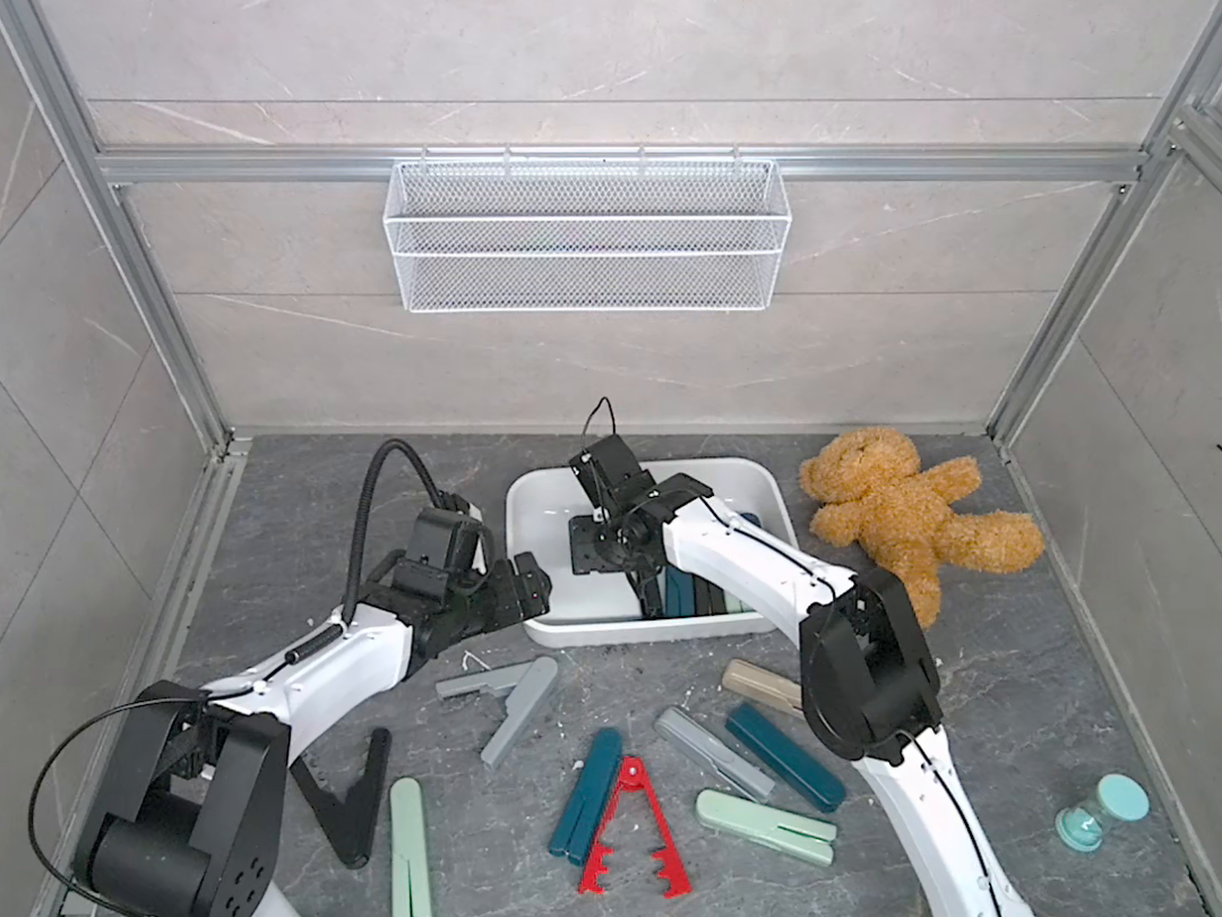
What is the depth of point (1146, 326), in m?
0.980
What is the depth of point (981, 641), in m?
1.013
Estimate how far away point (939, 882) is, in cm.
65.2
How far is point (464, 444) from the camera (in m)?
1.225
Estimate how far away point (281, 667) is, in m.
0.530
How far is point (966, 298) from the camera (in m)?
1.100
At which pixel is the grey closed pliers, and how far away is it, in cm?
(743, 774), 86.5 cm
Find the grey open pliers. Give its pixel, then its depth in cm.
(531, 682), 95.3 cm
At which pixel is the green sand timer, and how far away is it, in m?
(1118, 796), 0.793 m
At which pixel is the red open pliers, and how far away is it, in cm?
(631, 777), 87.5 cm
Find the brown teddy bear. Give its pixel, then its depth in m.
(874, 489), 1.070 m
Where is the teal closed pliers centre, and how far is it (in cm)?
(590, 804), 85.8 cm
